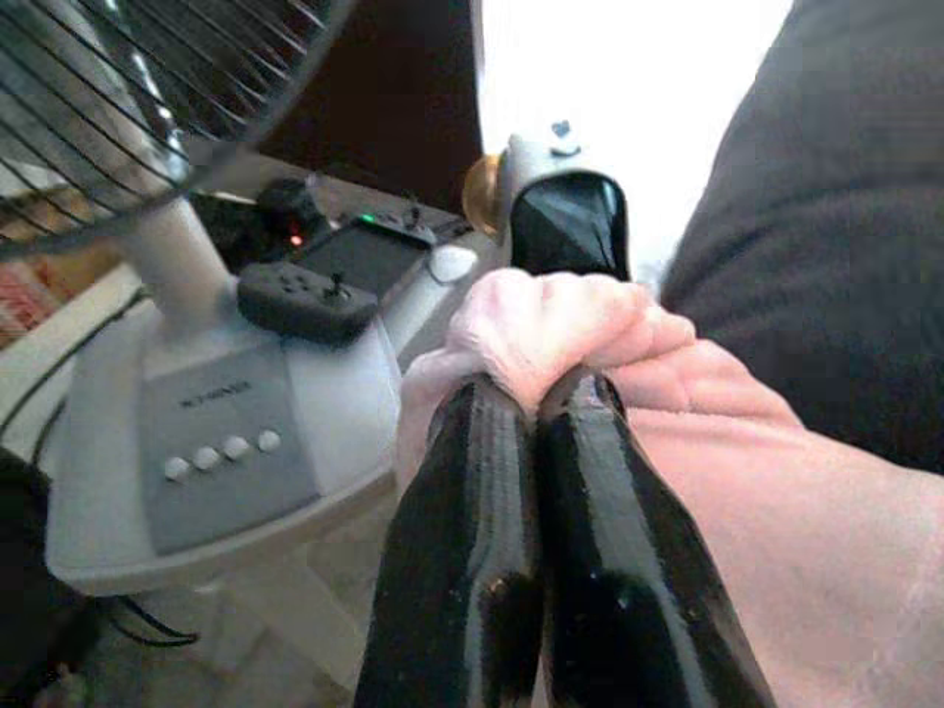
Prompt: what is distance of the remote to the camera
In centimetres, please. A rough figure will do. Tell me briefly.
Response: 41 centimetres from the camera.

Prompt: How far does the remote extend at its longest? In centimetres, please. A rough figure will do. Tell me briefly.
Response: Best guess, 9 centimetres.

